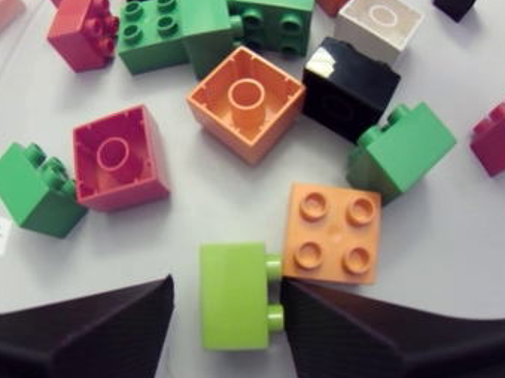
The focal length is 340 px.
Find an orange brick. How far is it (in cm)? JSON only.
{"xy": [331, 249], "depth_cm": 10.4}
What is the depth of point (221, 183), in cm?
13.4
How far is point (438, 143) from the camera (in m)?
0.096
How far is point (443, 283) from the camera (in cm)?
11.3
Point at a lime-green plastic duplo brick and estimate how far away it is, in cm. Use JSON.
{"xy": [242, 317], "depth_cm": 9.1}
